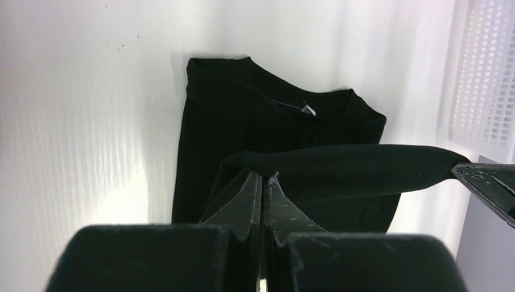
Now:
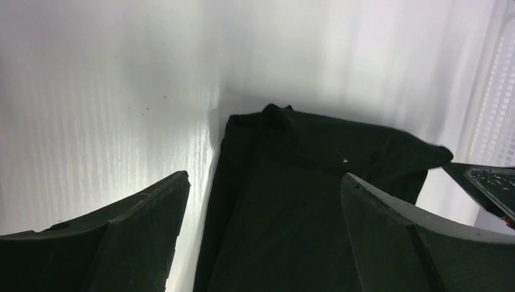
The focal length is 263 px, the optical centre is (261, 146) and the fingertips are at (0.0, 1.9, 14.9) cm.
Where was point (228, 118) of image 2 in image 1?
[188, 60]
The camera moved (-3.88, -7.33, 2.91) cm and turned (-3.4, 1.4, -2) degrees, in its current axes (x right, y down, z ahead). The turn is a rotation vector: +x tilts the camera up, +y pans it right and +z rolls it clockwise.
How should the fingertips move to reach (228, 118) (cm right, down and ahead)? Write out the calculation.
In image 1: (188, 60)
Lens distortion: small
With the camera's turn undone = (188, 60) rotated by (3.4, -1.4, 2) degrees = (183, 39)
Parallax in y = 39 - 118 = -79 px
Pixels from centre = 39 - 146 = -107 px
Depth = (focal length * move down - pixels from centre * move ahead) / parallax = (263 * (-7.33) - (-107) * 2.91) / (-79) = (-1927.79 - (-311.37)) / (-79) = -1616.42 / (-79) = 20.5 cm
Right of the camera = (x - centre x) * depth / focal length = (228 - 261) * 20.5 / 263 = -2.6 cm
Down from the camera = (y - centre y) * depth / focal length = (118 - 146) * 20.5 / 263 = -2.2 cm
Offset = (right, down, depth) - fingertips = (-2.6, -2.2, 20.5) - (0.0, 1.9, 14.9) = (-2.6, -4.1, 5.6) cm
Would closing now pinch that exact spot? no
